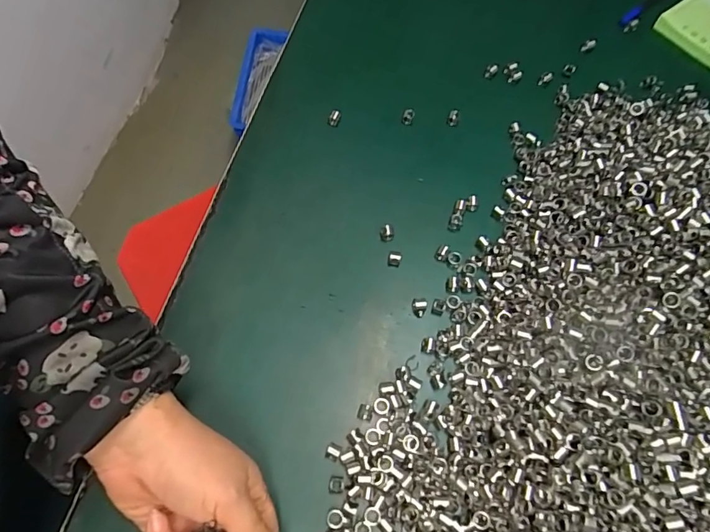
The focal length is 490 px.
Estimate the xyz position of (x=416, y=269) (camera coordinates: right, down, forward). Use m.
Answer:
(0.048, 0.003, 0.381)

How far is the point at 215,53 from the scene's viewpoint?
1509 millimetres

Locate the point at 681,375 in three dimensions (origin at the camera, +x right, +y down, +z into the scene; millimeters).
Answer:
(207, 69, 311)

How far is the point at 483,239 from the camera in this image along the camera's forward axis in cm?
38.7

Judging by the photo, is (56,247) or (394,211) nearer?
(56,247)

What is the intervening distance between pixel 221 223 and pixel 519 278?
0.236 metres

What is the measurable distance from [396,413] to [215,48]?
1485mm

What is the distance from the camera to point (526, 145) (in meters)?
0.430

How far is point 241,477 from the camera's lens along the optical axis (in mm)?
265

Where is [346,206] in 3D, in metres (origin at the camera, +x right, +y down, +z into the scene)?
(-0.007, -0.049, 0.406)

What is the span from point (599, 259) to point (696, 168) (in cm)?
11.7

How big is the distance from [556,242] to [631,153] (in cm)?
10.9

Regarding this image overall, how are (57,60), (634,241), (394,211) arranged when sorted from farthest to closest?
(57,60)
(394,211)
(634,241)

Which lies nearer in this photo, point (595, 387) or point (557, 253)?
point (595, 387)

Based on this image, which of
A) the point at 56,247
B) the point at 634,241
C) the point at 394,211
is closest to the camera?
the point at 56,247

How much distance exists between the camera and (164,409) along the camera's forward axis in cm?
25.7

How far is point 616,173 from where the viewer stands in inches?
15.12

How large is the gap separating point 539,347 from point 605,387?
0.045 metres

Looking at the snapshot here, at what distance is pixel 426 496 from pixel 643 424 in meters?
0.138

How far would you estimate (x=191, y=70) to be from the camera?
153.4cm

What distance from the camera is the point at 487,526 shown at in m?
0.298

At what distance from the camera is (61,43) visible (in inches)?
52.27

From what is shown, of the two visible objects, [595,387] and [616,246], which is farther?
[616,246]
